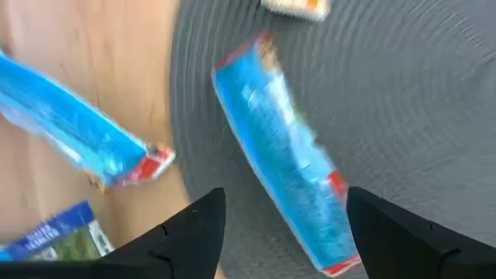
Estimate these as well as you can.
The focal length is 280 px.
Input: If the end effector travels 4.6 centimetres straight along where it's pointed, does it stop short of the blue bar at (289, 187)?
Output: No.
